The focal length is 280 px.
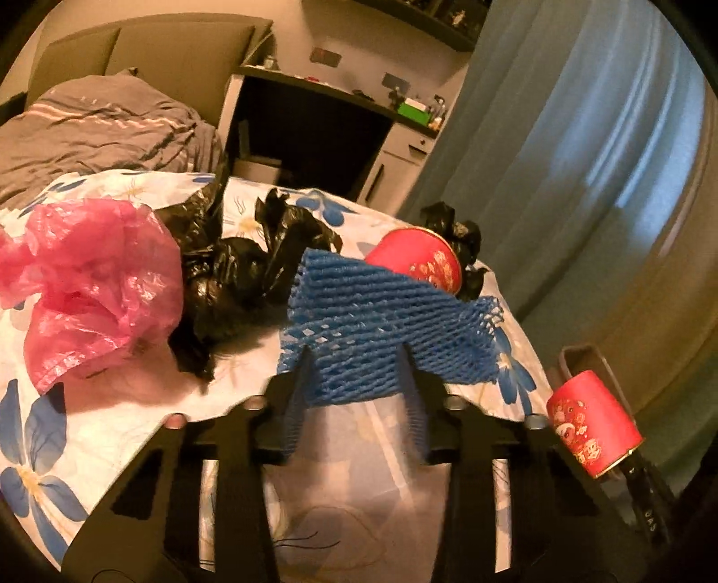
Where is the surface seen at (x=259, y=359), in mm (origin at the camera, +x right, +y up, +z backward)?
(-54, -41, -143)

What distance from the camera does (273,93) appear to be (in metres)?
1.033

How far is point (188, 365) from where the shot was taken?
0.113 metres

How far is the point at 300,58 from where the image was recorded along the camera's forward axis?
112.8cm

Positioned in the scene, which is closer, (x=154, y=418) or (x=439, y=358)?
(x=154, y=418)

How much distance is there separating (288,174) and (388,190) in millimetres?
536

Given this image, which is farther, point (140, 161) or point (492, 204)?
point (492, 204)

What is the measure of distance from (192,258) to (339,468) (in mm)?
130

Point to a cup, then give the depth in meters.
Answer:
(417, 260), 0.193 meters

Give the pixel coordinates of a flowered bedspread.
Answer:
(112,431)

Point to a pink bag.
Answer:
[89, 283]

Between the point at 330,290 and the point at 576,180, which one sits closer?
the point at 330,290

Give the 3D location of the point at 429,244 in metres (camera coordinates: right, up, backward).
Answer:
(0.058, 0.032, -0.209)

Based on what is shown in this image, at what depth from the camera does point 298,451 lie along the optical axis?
0.360 feet

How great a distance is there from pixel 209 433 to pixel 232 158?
4.335 ft

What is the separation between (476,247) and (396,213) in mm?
1117

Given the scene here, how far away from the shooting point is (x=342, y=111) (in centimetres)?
109.1

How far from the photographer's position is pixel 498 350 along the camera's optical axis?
0.769ft

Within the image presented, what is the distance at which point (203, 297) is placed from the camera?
0.120 m

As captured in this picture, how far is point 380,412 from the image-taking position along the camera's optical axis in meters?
0.145
